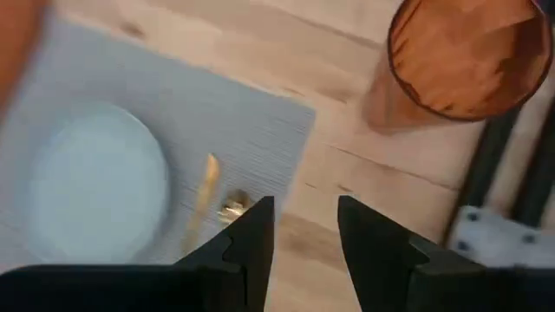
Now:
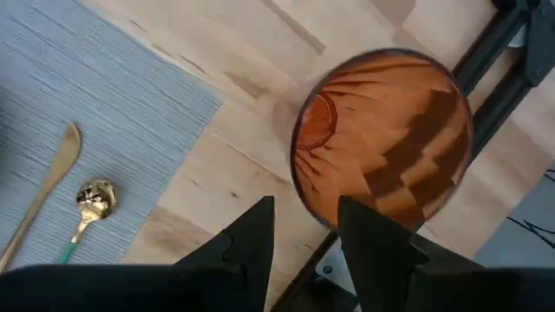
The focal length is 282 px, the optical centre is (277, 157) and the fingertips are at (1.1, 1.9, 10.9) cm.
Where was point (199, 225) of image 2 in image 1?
[322, 225]
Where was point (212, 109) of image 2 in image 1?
[311, 119]
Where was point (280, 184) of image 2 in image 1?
[387, 170]
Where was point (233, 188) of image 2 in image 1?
[342, 183]
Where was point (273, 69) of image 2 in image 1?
[349, 76]
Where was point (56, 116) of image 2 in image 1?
[199, 152]
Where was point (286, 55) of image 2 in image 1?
[357, 62]
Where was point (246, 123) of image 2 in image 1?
[341, 124]
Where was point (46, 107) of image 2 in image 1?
[191, 147]
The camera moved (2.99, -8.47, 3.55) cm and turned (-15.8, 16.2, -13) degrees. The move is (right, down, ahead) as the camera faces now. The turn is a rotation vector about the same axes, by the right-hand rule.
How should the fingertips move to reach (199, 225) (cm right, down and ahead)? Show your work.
Same point in image 1: (322, 225)
Lens distortion: small
Corrected for the turn = (322, 225) rotated by (15.8, -16.2, 13) degrees = (234, 145)
Disparity in y = 145 - 225 = -80 px
Pixels from centre = 145 - 157 = -12 px
Depth = (focal length * move down - pixels from centre * move ahead) / disparity = (282 * (-8.47) - (-12) * 3.55) / (-80) = (-2388.54 - (-42.6)) / (-80) = -2345.94 / (-80) = 29.3 cm
Right of the camera = (x - centre x) * depth / focal length = (199 - 277) * 29.3 / 282 = -8.1 cm
Down from the camera = (y - centre y) * depth / focal length = (225 - 157) * 29.3 / 282 = 7.1 cm
From the fingertips = (right, down, depth) - fingertips = (-8.1, 7.1, 29.3) - (1.1, 1.9, 10.9) = (-9.2, 5.2, 18.4) cm
Would closing now pinch that exact spot? no
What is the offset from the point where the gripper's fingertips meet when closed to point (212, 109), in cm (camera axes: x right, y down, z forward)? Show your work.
Same point in image 1: (311, 119)
Lens distortion: small
Corrected for the turn = (311, 119) rotated by (15.8, -16.2, 13) degrees = (248, 35)
Disparity in y = 35 - 109 = -74 px
Pixels from centre = 35 - 157 = -122 px
Depth = (focal length * move down - pixels from centre * move ahead) / disparity = (282 * (-8.47) - (-122) * 3.55) / (-74) = (-2388.54 - (-433.1)) / (-74) = -1955.44 / (-74) = 26.4 cm
Right of the camera = (x - centre x) * depth / focal length = (212 - 277) * 26.4 / 282 = -6.1 cm
Down from the camera = (y - centre y) * depth / focal length = (109 - 157) * 26.4 / 282 = -4.5 cm
From the fingertips = (right, down, depth) - fingertips = (-6.1, -4.5, 26.4) - (1.1, 1.9, 10.9) = (-7.2, -6.4, 15.5) cm
Would closing now pinch that exact spot? no
